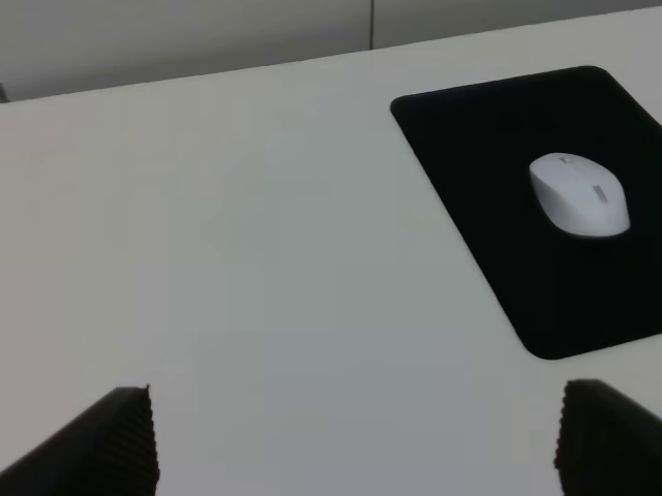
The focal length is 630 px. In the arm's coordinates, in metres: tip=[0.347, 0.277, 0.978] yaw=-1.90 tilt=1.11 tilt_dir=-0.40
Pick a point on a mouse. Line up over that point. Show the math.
Mouse: at (579, 193)
Going straight down, the gripper lands: below the image
Gap right in the image ~ 0.221 m
Gap up in the image ~ 0.299 m
Image right, in the arm's axes = (cos(yaw), sin(yaw)) = (cos(-1.90), sin(-1.90)) = (-0.323, -0.946)
Image up, in the arm's axes = (-sin(yaw), cos(yaw)) = (0.946, -0.323)
Move = gap right * image right + gap up * image up = 0.221 * (-0.323, -0.946) + 0.299 * (0.946, -0.323) = (0.211, -0.306) m
Target = tip + move = (0.347, 0.277) + (0.211, -0.306) = (0.558, -0.029) m
Length of the move = sqrt(0.211**2 + (-0.306)**2) = 0.372 m
Lined up before moving (within 0.02 m)? 0.372 >= 0.02, so no
